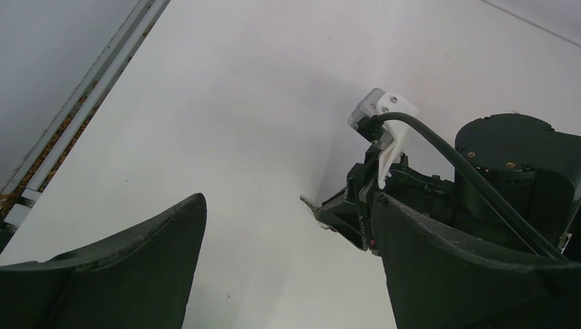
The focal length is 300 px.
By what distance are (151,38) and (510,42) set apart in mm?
641

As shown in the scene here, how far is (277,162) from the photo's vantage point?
38.8 cm

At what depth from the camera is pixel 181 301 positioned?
11.5cm

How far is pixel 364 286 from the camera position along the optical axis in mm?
363

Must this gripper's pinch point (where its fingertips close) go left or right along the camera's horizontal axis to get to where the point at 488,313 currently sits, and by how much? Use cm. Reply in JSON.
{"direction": "right", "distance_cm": 4.4}

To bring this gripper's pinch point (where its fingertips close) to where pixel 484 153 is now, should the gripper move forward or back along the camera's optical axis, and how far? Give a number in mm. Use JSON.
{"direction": "forward", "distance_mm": 34}

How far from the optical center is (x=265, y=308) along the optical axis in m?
0.332

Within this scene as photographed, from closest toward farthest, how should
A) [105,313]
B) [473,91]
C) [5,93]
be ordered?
[105,313] → [5,93] → [473,91]

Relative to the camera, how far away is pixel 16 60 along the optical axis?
0.306 metres

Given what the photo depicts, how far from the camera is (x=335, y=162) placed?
1.331 ft

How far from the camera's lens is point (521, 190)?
0.576 ft

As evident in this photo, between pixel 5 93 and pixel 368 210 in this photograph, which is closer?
pixel 368 210

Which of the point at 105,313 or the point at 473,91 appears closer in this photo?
the point at 105,313

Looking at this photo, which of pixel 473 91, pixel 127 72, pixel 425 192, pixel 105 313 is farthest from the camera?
pixel 473 91

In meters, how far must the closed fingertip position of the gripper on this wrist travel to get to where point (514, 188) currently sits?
0.139

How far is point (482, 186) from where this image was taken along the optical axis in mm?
177

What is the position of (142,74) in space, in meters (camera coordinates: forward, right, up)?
(0.385, -0.196, 0.120)

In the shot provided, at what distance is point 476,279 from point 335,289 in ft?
1.034

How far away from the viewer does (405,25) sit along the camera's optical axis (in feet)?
1.696

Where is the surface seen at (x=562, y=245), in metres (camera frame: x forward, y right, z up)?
(0.194, 0.180, -0.053)

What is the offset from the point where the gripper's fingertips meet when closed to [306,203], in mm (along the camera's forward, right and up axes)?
(230, 20, -31)

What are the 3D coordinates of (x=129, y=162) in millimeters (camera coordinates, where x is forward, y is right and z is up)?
(349, -193, 4)

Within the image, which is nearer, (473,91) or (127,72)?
(127,72)

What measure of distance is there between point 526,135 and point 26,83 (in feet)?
1.543

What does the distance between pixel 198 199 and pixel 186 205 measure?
0.014 m

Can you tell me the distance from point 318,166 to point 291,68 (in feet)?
0.508

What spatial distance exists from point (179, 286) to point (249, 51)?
1.256ft
